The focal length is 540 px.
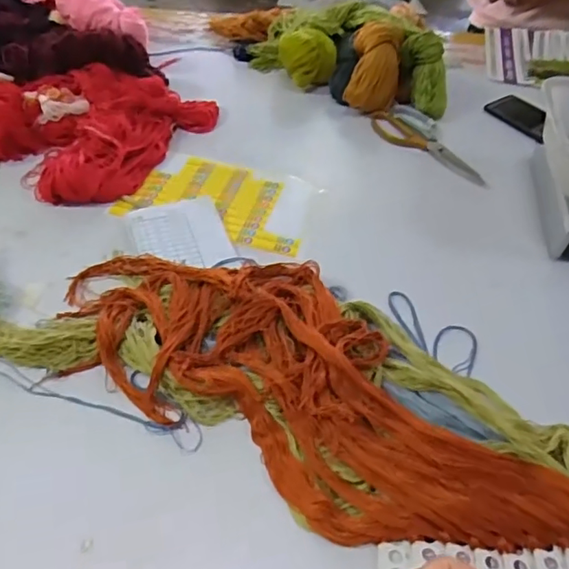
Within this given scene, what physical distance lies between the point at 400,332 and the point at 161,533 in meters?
0.307

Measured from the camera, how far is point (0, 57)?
797 mm

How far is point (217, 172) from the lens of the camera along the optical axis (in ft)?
2.508

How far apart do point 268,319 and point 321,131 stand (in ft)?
1.481

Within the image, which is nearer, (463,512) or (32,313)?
(463,512)

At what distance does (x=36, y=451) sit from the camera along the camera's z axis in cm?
48.2

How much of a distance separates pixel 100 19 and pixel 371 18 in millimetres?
440

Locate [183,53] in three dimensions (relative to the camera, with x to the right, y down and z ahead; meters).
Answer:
(-0.184, -0.418, 0.978)

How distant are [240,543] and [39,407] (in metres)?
0.229

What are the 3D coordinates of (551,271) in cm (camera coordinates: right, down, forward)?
(34.6, -1.6, 70.1)

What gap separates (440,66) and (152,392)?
0.680 m

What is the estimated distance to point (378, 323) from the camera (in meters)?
0.585

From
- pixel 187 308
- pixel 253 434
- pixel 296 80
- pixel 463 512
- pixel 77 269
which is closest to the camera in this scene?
pixel 463 512

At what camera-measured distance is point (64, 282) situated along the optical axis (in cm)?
61.3

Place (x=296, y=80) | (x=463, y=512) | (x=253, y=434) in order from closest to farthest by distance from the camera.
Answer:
(x=463, y=512)
(x=253, y=434)
(x=296, y=80)

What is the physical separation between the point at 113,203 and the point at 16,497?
15.02 inches

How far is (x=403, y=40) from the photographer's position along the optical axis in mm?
866

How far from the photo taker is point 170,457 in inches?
19.11

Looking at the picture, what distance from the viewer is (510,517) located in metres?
0.446

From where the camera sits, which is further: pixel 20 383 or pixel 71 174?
pixel 71 174

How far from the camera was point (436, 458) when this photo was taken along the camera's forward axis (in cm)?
46.4

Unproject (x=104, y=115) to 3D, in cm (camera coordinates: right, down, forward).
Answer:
(-25.2, -23.7, 75.6)

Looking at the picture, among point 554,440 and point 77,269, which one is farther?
point 77,269
